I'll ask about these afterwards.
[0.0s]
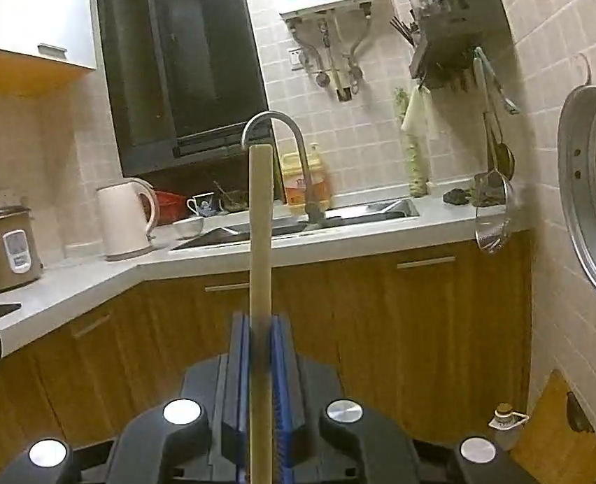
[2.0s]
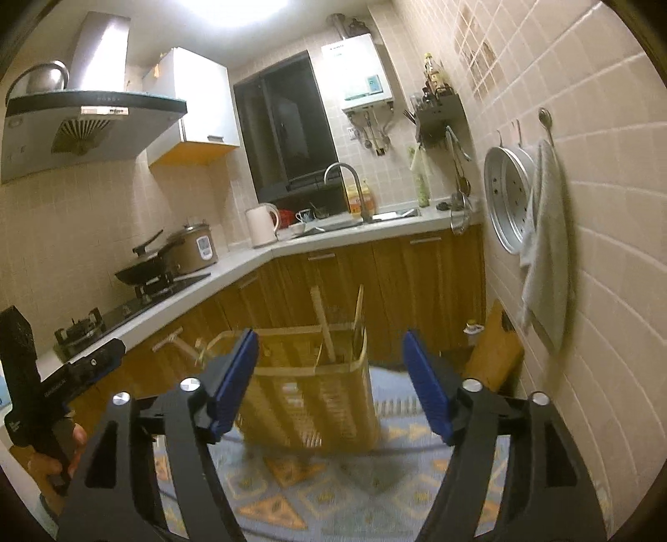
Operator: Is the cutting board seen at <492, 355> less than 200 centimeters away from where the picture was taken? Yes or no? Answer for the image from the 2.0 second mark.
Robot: Yes
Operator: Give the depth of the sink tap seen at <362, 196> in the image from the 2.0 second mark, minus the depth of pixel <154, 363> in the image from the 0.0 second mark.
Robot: 32.7 centimeters
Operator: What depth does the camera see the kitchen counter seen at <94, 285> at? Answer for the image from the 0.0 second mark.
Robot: 94.5 centimeters
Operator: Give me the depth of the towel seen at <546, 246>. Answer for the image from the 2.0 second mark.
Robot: 32.6 centimeters
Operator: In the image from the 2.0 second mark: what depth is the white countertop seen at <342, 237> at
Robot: 117.6 centimeters
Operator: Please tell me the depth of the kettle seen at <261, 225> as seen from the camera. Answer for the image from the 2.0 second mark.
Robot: 141.0 centimeters
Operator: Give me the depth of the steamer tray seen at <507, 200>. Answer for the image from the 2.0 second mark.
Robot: 57.3 centimeters
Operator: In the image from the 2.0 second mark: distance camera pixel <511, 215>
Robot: 57.3 centimeters
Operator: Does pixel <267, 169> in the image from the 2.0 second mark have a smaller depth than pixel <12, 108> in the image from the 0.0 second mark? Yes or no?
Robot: No
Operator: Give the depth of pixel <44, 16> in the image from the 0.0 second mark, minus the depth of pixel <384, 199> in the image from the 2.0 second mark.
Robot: -54.1 centimeters
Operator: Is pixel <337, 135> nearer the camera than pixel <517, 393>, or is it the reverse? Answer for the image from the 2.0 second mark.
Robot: Pixel <517, 393>
